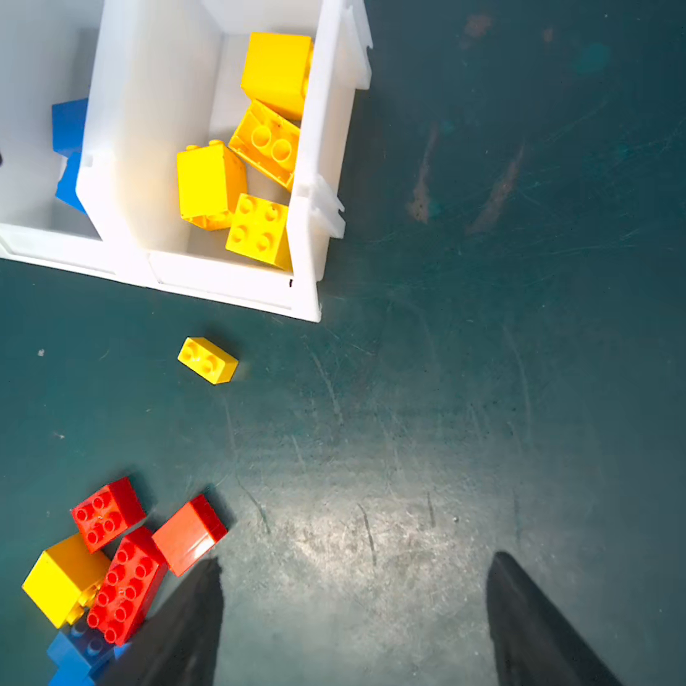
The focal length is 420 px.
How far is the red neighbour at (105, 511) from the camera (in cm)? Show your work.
Actual size ≈ 3.2 cm
Opposite edges: (94, 493), (120, 533)
Apparent size = √((120 − 94)² + (533 − 493)²) = 48 px
Distance from the camera = focal length × actual size / apparent size = 420 × 3.2 / 48 = 28.0 cm
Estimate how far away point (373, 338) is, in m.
0.267
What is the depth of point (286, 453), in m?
0.280
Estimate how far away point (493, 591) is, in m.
0.094
